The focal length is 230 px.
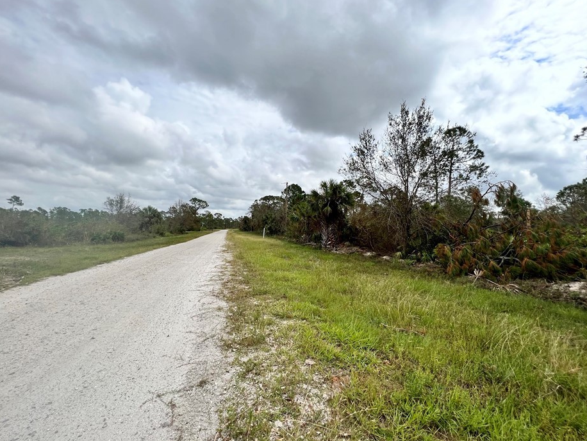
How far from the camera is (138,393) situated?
1.95m

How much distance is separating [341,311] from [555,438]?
99.5 inches

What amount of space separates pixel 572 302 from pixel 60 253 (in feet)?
66.0

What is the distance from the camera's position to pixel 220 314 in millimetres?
3885

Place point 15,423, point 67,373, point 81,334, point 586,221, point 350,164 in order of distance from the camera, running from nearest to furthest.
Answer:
point 15,423
point 67,373
point 81,334
point 586,221
point 350,164

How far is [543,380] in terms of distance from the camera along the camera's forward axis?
85.3 inches

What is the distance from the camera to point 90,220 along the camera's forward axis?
1965 centimetres

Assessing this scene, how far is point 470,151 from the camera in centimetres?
1304

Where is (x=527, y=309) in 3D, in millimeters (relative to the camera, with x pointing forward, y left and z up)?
(4887, -4909, -1898)

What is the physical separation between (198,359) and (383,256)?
39.5 feet

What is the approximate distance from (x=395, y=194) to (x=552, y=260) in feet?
21.3

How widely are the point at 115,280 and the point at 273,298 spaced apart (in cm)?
463

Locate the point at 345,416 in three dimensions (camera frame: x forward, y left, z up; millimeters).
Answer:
(1794, -417, -1603)

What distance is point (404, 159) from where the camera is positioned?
12330 millimetres

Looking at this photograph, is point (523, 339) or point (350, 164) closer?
point (523, 339)

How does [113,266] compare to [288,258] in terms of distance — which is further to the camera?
[288,258]

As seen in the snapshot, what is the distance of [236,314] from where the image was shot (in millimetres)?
3850

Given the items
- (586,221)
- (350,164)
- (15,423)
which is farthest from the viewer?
(350,164)

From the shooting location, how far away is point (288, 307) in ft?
13.4

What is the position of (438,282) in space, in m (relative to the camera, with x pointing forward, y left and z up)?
(6.88, -4.30, -1.91)

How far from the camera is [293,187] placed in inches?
1417

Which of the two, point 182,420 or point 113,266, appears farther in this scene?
point 113,266

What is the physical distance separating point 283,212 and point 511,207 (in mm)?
27411
